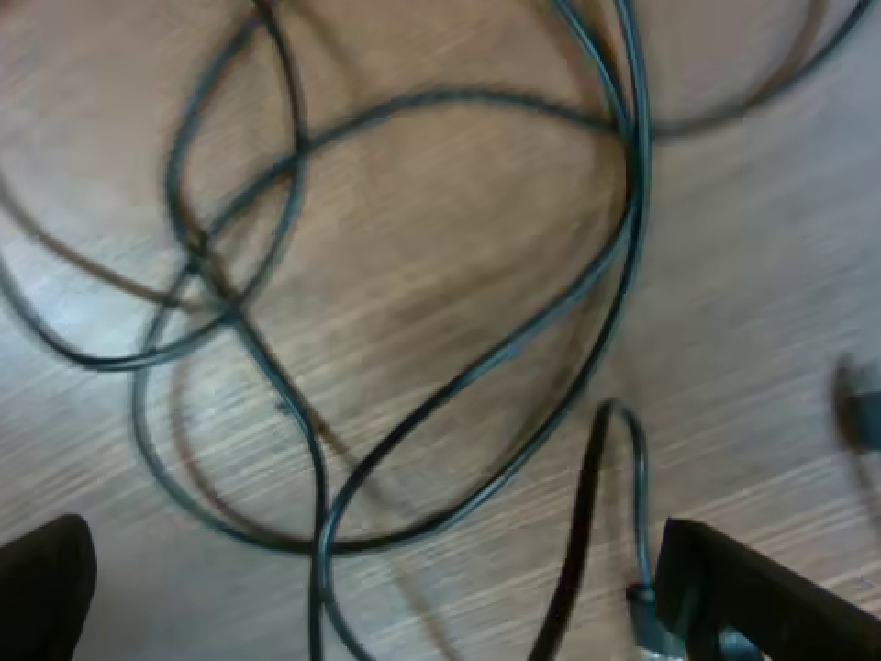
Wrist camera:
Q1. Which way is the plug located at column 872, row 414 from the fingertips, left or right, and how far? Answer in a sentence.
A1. The sideways correction needed to align the end effector with the plug located at column 872, row 414 is 13.3 centimeters to the right.

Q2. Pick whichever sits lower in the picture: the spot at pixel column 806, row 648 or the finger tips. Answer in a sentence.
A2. In the picture, the spot at pixel column 806, row 648 appears lower than the finger tips.

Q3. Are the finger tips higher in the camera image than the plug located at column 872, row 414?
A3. No.

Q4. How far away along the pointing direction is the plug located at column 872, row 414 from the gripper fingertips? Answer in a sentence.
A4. Ignoring sideways offset, the plug located at column 872, row 414 is ahead of the fingertips along the approach axis by 6.6 centimeters.

